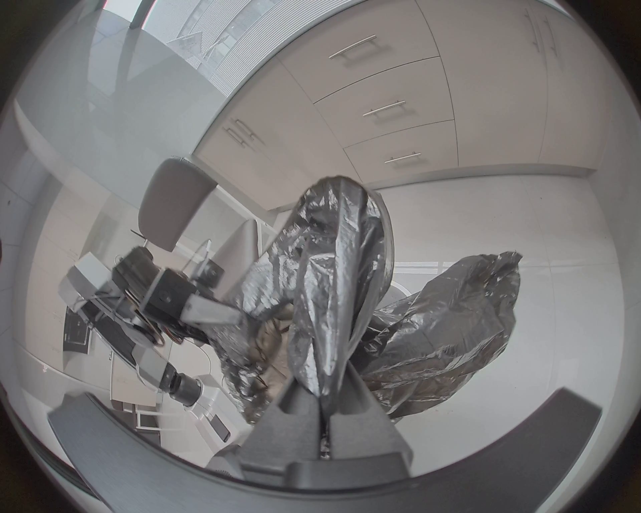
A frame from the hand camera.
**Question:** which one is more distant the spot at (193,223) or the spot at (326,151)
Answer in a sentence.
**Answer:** For the spot at (193,223) versus the spot at (326,151), the deeper object is the spot at (193,223).

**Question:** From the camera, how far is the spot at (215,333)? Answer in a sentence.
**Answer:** The camera depth at the spot at (215,333) is 12.1 cm.

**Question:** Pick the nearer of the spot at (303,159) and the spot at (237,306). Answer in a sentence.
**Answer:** Checking the spot at (303,159) against the spot at (237,306), the one with less depth is the spot at (237,306).

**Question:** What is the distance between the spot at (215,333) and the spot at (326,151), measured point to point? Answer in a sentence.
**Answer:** Going straight from the spot at (215,333) to the spot at (326,151) covers 78.9 cm.

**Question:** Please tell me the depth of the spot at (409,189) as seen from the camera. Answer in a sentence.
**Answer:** Along the camera's viewing axis, the spot at (409,189) is 78.7 cm out.

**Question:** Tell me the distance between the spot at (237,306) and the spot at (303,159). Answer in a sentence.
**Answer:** The distance separating the spot at (237,306) and the spot at (303,159) is roughly 82.2 cm.

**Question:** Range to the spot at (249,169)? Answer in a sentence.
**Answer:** The depth of the spot at (249,169) is 88.9 cm.

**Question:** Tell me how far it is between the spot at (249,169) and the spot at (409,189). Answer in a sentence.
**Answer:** Between the spot at (249,169) and the spot at (409,189), the distance is 88.2 cm.

